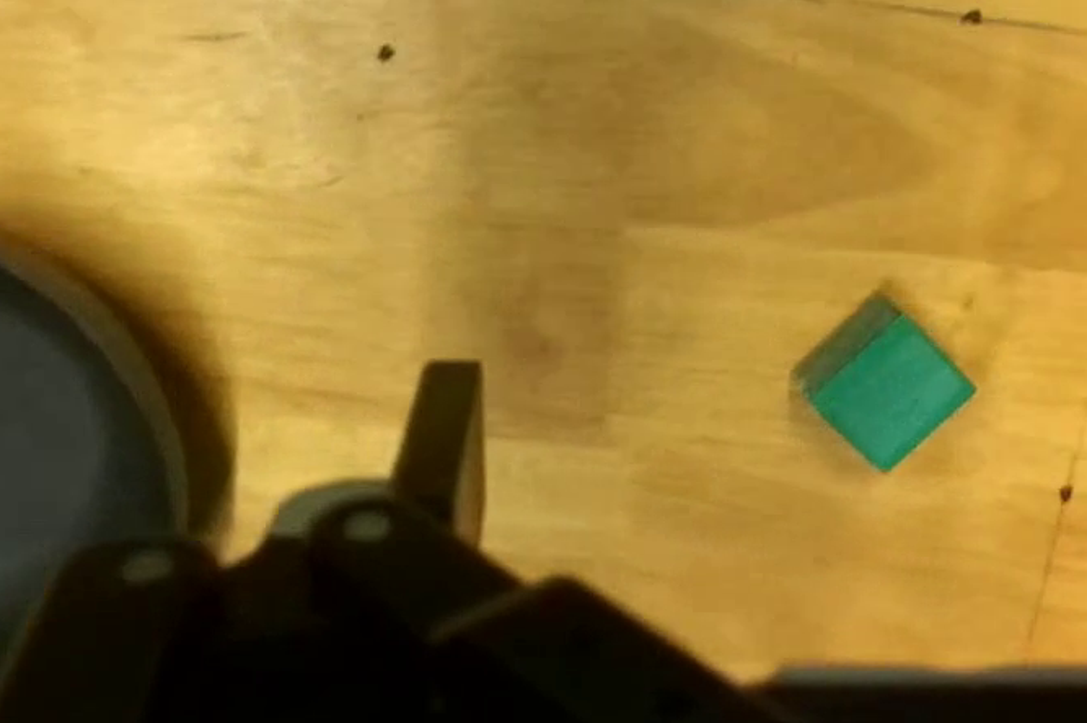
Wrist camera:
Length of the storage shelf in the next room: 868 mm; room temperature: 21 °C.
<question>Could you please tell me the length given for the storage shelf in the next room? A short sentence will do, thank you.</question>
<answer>The storage shelf in the next room is 868 mm long.</answer>
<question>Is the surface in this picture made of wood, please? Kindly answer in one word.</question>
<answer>Yes</answer>
<question>Planning a pinch grasp on the small green block at (x=887, y=389): how wide is it in cm?</question>
<answer>4.0 cm.</answer>
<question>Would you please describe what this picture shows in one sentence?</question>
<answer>A dark robotic gripper is seen over a light wooden surface with a green block on the right and part of a rounded grey object at the left edge.</answer>
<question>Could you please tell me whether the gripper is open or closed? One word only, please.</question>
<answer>Open</answer>
